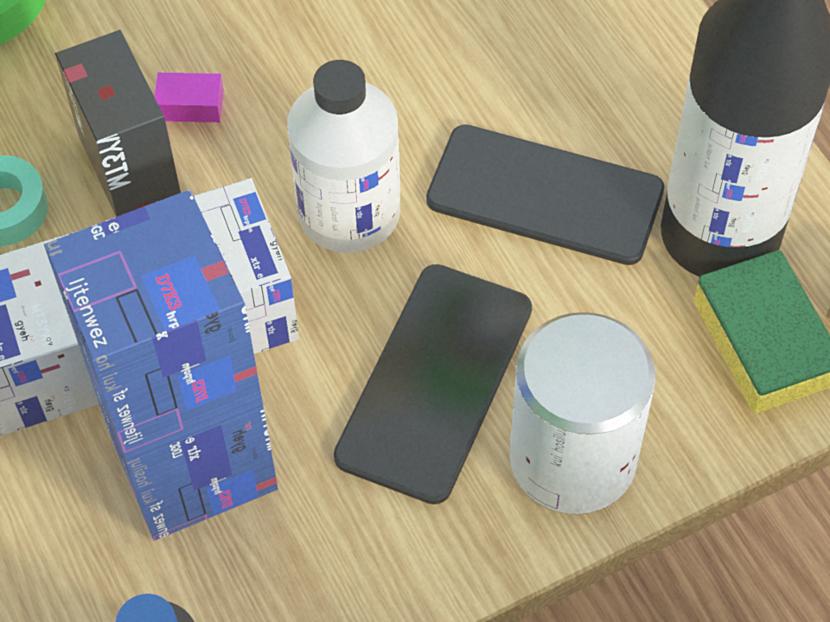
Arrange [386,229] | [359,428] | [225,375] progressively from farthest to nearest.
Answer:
[386,229]
[359,428]
[225,375]

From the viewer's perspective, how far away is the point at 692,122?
1.004m

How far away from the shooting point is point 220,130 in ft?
3.835

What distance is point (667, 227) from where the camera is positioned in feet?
3.623

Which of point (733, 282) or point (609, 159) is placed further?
point (609, 159)

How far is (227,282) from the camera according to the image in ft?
2.822

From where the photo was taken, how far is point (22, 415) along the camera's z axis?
104.4cm

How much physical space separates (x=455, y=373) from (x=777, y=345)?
190 millimetres

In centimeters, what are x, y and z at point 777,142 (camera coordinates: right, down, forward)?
(19.9, -9.2, 98.2)

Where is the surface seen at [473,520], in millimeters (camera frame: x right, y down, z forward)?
(33, 120, 1025)

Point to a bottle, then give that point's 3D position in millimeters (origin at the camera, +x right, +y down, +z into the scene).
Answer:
[345,160], at (-40, -88, 1039)

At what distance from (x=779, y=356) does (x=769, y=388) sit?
0.074ft

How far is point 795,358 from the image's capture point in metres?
1.044

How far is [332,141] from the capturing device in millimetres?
1035

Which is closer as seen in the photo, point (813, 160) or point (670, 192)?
point (670, 192)

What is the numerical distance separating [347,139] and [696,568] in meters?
0.797

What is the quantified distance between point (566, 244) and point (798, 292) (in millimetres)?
145

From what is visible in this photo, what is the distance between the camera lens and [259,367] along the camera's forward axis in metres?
1.078
